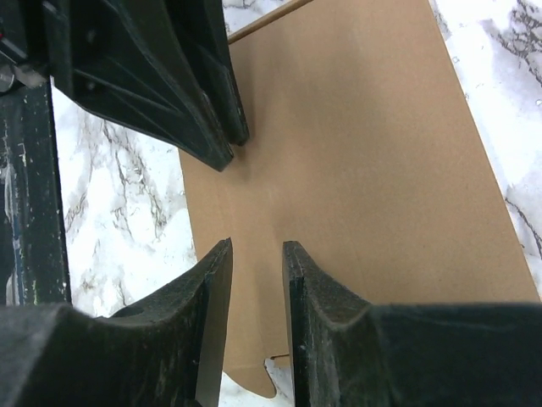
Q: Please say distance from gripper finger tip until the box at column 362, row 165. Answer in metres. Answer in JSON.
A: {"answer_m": 0.069}
